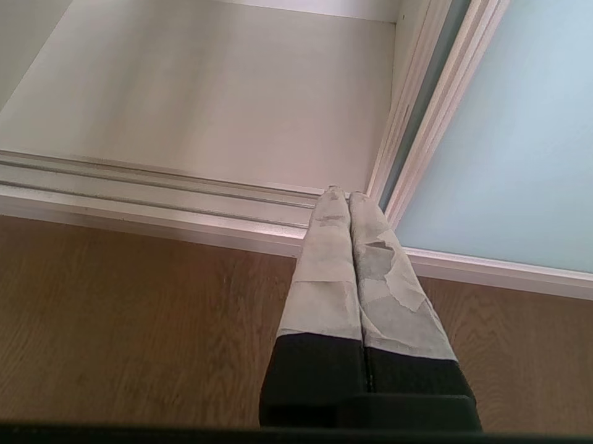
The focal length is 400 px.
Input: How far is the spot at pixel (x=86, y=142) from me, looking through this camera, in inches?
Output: 28.1 in
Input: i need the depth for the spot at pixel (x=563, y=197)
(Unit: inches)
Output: 17.7 in
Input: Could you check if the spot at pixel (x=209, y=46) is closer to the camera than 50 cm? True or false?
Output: False
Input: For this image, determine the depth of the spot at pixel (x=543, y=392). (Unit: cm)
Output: 61.6 cm
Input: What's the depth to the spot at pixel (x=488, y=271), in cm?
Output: 63.6 cm
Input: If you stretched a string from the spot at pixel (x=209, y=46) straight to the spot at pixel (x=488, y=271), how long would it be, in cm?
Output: 67.8 cm
